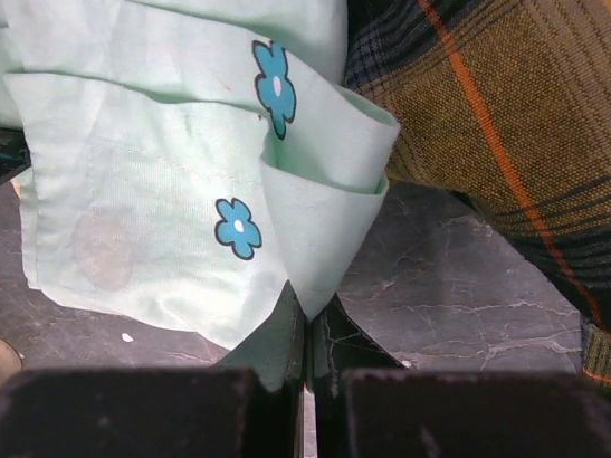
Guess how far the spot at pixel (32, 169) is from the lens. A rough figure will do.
19 cm.

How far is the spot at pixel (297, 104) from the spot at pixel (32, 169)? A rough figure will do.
14 cm.

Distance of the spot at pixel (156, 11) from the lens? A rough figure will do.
13 cm.

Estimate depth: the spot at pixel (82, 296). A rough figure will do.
20 cm.

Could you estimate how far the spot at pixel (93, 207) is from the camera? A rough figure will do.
19 cm.

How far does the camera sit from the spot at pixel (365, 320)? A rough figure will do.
20 cm.

